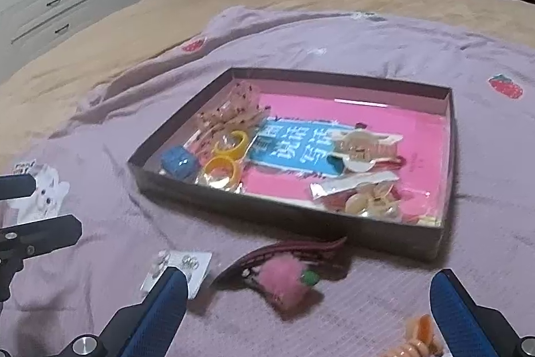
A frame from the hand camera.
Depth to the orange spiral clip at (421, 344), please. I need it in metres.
Roughly 0.201 metres from the viewpoint.
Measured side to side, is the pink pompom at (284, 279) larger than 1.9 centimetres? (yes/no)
yes
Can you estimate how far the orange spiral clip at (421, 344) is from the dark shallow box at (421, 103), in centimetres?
30.0 centimetres
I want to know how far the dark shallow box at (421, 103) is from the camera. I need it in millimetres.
It's about 414 millimetres away.
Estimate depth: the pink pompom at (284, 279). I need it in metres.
Around 0.235 metres.
